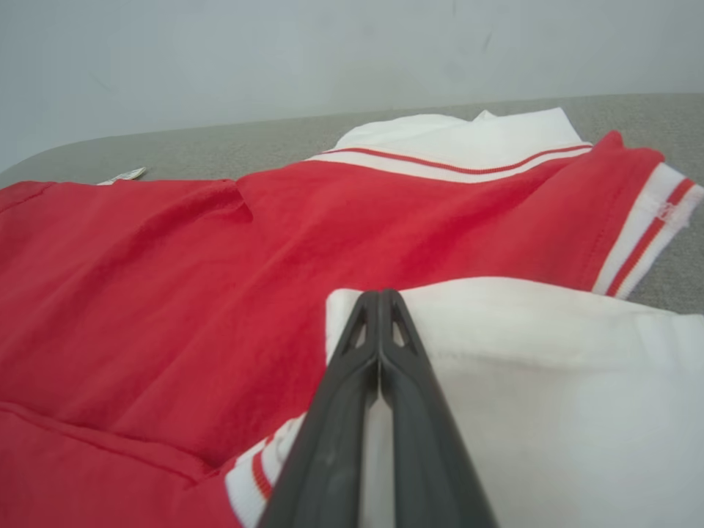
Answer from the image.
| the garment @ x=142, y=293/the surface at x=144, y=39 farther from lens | the surface at x=144, y=39 |
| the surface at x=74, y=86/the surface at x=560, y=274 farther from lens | the surface at x=74, y=86 |
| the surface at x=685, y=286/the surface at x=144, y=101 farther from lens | the surface at x=144, y=101 |
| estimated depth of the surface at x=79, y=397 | 14 cm |
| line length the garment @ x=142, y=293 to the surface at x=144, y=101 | 51 cm |
